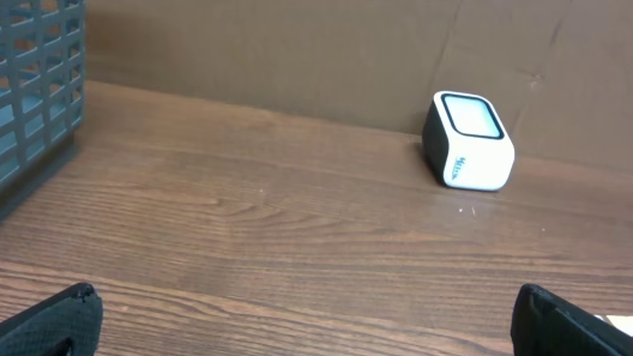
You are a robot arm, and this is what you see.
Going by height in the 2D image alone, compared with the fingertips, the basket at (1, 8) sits higher.
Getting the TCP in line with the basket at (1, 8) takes 8.0 inches left and 2.1 inches up.
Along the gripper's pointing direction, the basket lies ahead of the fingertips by 8.3 inches.
